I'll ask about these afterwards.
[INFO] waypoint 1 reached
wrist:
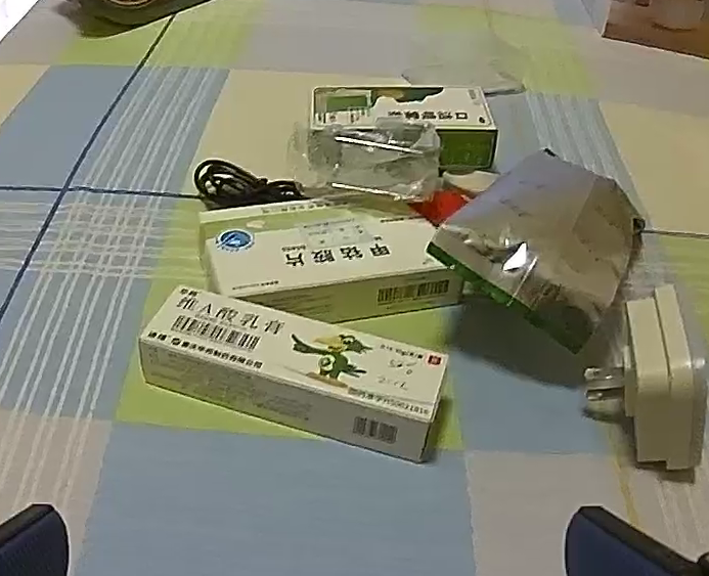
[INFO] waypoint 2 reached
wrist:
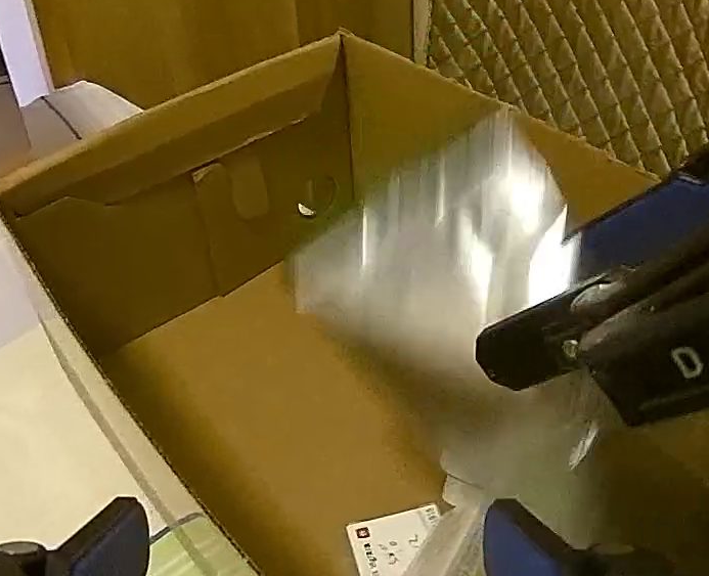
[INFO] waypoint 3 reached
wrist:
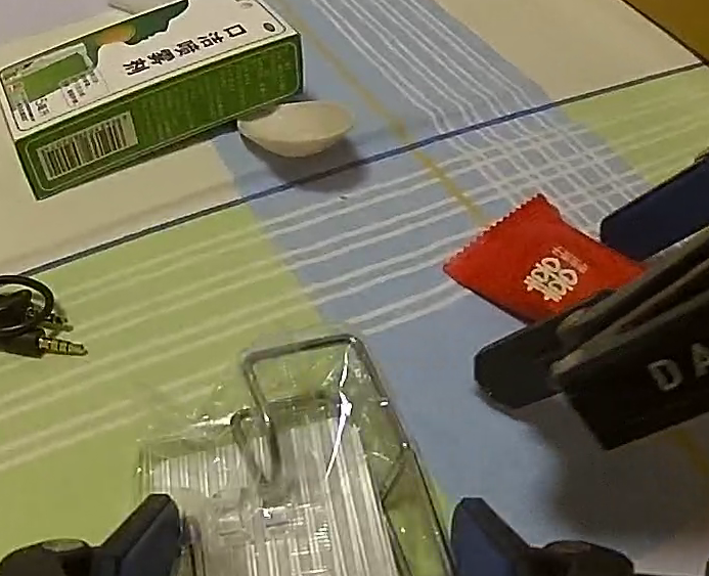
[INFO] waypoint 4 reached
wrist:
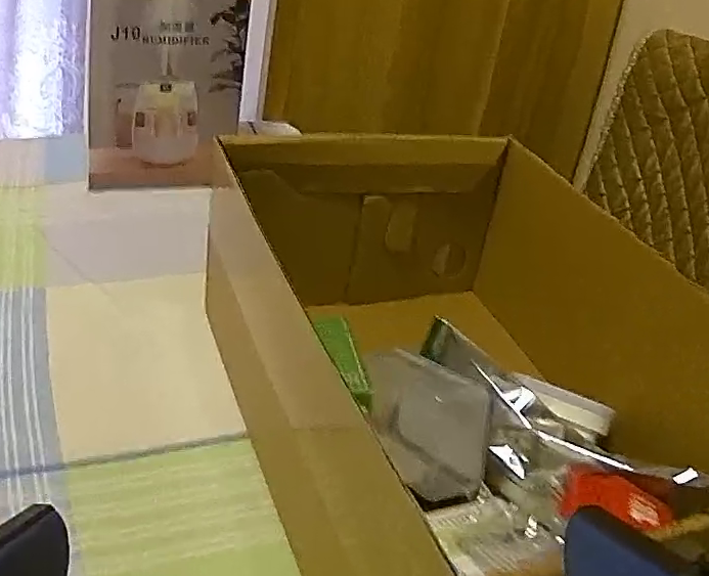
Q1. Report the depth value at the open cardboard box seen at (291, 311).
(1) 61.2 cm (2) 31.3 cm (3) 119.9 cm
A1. 2

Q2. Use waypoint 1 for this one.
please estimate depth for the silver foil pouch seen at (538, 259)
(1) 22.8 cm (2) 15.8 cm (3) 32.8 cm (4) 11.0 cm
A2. 3

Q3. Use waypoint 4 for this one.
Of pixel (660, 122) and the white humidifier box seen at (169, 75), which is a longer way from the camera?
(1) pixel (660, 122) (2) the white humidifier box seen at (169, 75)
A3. 1

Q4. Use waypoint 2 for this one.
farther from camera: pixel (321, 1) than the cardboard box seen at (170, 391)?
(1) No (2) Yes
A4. 2

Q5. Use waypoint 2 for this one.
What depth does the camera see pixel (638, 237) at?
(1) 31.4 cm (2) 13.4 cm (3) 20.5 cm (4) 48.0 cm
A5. 3

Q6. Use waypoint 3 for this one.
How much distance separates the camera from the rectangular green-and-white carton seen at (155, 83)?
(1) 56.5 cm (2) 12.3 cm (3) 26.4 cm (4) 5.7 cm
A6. 3

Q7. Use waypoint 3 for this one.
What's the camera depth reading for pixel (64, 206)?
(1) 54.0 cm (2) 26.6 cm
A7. 2

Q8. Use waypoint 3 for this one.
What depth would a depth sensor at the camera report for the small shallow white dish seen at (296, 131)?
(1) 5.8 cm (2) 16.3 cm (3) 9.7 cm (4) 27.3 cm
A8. 4

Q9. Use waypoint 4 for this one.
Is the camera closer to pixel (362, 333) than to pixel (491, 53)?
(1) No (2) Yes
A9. 2

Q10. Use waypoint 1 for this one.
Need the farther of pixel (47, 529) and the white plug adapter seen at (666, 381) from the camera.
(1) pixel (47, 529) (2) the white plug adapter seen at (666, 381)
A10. 2

